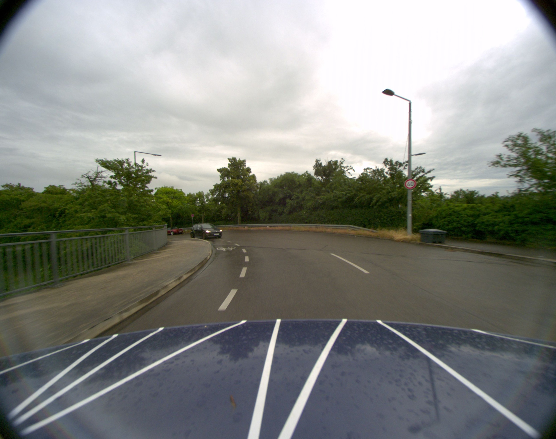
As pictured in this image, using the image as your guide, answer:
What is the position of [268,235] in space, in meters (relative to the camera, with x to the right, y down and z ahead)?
(-1.02, 1.34, 18.78)

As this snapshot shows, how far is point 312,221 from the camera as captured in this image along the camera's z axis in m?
23.7

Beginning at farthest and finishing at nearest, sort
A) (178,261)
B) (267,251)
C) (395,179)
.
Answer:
(395,179) → (267,251) → (178,261)

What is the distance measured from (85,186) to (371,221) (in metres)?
24.0

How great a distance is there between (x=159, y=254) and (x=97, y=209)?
5124 mm

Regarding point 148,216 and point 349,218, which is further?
point 349,218

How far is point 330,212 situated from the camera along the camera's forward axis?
21.2m

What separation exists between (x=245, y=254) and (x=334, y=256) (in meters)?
4.17

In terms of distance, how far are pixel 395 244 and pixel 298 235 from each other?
819cm

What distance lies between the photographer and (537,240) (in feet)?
27.0

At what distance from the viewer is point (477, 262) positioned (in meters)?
7.14

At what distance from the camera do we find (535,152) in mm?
8093

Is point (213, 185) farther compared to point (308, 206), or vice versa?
point (213, 185)

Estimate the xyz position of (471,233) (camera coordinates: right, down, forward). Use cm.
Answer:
(1099, 67, 1116)

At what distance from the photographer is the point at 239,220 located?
33327mm

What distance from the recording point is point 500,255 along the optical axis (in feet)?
25.0

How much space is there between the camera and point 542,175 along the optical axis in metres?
7.61

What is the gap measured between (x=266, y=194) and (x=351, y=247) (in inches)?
738

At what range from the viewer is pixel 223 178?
28.0 metres

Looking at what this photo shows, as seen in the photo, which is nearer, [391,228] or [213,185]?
[391,228]

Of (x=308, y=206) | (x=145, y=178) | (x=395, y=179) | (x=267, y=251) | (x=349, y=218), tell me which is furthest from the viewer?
(x=308, y=206)

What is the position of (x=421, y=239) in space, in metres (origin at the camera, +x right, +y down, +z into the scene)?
(7.78, 0.97, 10.66)

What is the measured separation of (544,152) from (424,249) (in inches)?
234
